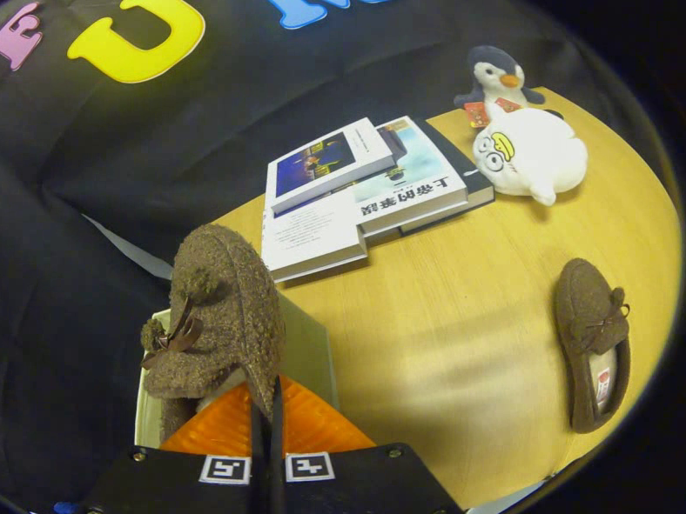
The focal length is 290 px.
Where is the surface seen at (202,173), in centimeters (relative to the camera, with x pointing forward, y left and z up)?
(69.3, 37.5, 27.5)

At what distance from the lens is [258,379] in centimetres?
10.8

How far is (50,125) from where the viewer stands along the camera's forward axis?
390mm

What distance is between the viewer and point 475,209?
0.410 m

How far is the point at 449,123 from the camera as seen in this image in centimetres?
57.2

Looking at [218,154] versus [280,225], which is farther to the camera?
[218,154]

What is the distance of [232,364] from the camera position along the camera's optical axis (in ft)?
0.369

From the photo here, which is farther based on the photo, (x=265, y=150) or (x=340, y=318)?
(x=265, y=150)

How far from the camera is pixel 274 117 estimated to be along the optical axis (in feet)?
2.008

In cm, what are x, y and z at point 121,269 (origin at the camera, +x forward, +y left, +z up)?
(76.6, 75.1, -4.2)

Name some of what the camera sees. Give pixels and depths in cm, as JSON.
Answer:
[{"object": "wooden table", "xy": [468, 336], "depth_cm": 31.3}]

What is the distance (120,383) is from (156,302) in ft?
1.236

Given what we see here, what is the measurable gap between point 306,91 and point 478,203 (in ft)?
1.555

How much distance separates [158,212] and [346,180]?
0.664 m

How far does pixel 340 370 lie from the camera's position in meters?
0.353

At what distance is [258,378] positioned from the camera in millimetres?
108

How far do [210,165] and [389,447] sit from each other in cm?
79.7

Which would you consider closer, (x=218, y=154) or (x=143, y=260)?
(x=218, y=154)
